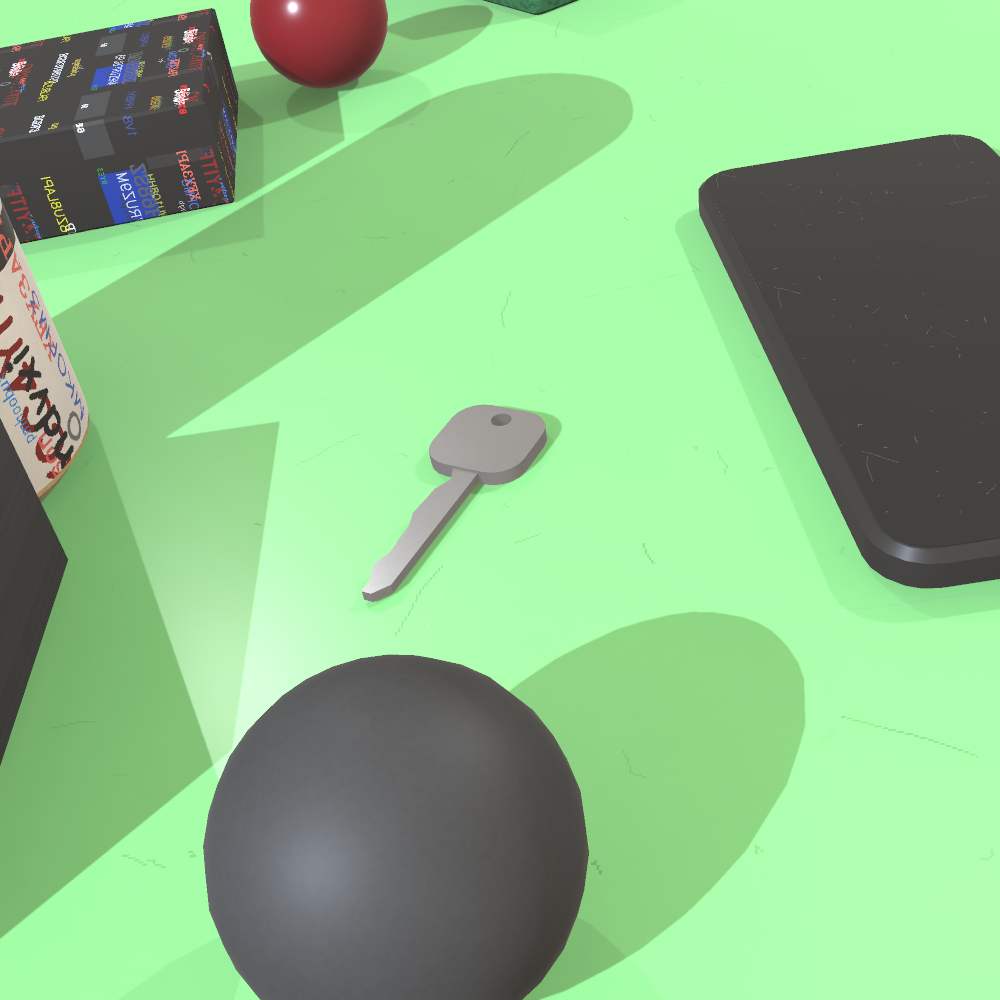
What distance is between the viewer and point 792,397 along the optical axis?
0.223 meters

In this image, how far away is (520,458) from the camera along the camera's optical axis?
0.222 meters

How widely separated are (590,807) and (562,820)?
0.038 meters

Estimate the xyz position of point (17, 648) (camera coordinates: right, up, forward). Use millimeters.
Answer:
(-77, -24, 194)

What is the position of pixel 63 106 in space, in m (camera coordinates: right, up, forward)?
(-0.117, 0.105, 0.327)

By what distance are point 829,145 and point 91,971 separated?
0.840ft

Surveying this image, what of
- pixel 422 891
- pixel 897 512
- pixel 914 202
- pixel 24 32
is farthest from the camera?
pixel 24 32

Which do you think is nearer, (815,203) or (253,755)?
(253,755)

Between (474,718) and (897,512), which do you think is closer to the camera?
(474,718)

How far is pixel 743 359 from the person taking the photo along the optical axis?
24.2 cm

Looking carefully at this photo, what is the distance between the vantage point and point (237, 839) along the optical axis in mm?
123

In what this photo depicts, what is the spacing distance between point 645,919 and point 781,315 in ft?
0.422

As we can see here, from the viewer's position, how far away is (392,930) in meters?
0.116

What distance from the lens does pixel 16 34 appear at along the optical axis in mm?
491

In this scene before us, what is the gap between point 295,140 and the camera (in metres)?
0.363

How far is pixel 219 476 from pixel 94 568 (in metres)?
0.030

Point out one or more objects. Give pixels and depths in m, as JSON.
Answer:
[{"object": "key", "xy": [468, 463], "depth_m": 0.223}]

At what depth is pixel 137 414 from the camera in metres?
0.257
